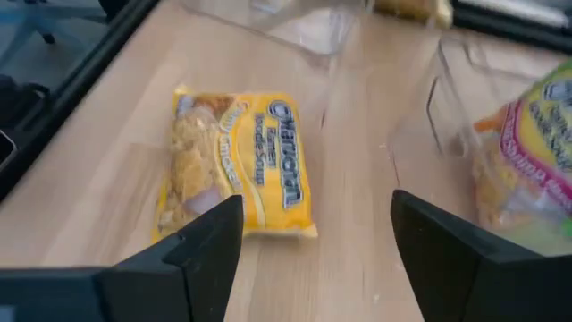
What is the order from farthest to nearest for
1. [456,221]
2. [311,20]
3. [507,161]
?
[311,20], [507,161], [456,221]

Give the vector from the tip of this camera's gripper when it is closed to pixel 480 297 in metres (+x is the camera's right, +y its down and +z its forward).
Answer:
(0.033, 0.012, -0.045)

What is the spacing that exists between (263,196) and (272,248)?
0.044 meters

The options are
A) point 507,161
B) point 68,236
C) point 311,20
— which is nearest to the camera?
point 68,236

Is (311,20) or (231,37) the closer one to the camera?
(231,37)

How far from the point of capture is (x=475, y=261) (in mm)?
66

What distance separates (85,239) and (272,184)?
13.3 cm

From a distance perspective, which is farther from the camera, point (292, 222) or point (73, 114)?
point (73, 114)

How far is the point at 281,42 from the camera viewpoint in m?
0.370

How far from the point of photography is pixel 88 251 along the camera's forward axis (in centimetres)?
19.4

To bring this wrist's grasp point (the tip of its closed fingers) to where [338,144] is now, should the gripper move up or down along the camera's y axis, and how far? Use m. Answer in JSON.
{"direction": "up", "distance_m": 0.036}

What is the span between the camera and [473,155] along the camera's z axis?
28.8 centimetres

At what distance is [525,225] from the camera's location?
0.228 meters

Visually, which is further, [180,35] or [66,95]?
[180,35]

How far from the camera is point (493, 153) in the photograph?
0.257 metres

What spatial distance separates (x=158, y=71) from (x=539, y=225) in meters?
0.369

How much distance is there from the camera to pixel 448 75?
0.399 meters

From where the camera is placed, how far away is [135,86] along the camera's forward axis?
286mm

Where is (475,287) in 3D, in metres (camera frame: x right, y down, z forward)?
(0.044, 0.029, 0.066)

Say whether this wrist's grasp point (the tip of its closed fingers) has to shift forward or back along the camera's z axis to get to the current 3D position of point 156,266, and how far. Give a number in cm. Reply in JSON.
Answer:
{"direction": "back", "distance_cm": 5.1}

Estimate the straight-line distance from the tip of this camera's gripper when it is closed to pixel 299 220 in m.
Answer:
0.098

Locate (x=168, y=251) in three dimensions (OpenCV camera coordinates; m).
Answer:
(-0.026, 0.020, 0.064)

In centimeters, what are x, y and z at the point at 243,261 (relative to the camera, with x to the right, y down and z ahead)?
(-3.0, 7.2, 20.9)

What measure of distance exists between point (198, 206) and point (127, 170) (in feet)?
0.271

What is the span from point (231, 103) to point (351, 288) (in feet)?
0.565

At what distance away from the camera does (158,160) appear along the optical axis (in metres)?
0.243

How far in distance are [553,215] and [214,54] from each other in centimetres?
34.7
